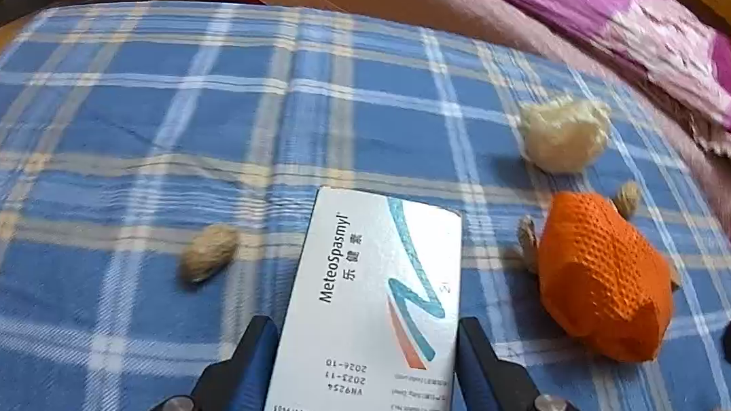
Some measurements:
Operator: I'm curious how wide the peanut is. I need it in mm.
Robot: 16 millimetres
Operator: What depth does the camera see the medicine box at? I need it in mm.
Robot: 112 millimetres
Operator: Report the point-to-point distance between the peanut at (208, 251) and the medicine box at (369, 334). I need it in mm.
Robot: 69 millimetres
